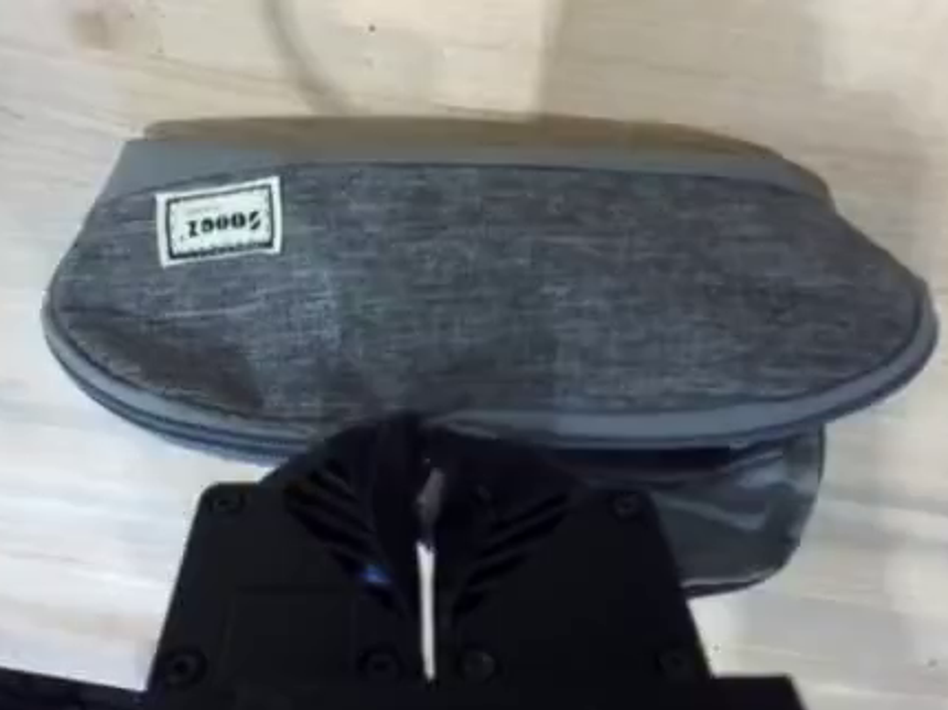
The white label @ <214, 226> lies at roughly 222 mm from the camera.
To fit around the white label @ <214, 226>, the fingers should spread 20 mm.
